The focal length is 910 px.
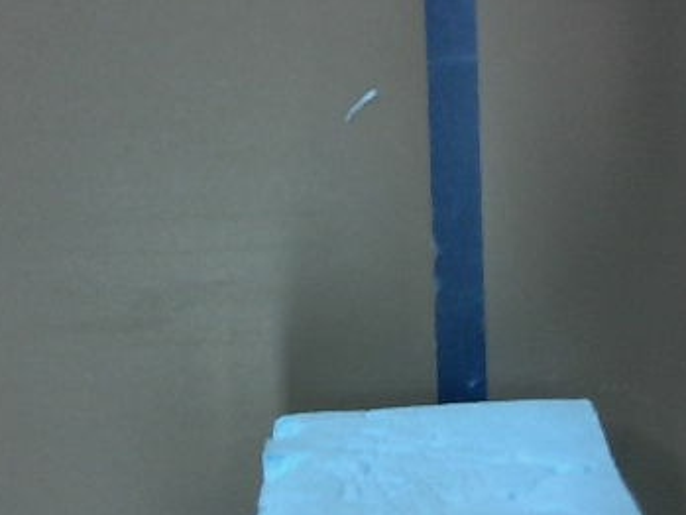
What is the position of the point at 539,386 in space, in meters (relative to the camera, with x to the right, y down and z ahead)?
(0.039, 0.025, 0.179)

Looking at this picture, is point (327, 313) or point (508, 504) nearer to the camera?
point (508, 504)

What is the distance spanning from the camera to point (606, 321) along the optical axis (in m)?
0.176

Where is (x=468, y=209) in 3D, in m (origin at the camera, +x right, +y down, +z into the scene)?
(0.024, -0.009, 0.175)

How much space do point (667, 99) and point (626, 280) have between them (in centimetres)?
3.5

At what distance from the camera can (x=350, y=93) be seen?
17.3cm

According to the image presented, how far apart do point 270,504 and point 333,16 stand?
0.294 ft

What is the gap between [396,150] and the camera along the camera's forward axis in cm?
17.4

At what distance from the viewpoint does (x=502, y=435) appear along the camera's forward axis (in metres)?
0.154

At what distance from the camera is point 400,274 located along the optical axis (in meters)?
0.178

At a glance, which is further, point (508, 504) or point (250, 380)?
point (250, 380)

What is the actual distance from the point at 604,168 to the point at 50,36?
110mm

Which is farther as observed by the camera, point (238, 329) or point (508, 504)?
point (238, 329)

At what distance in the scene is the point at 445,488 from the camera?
14.0 cm

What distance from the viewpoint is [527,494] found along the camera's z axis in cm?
13.7

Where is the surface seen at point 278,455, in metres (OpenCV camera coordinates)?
(-0.011, 0.033, 0.152)

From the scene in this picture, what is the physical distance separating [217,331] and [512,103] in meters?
0.073

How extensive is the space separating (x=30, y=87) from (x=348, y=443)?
0.093 metres

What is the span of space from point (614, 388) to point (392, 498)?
0.061m

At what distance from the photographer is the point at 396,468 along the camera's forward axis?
147 millimetres

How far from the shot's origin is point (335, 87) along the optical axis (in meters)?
0.174
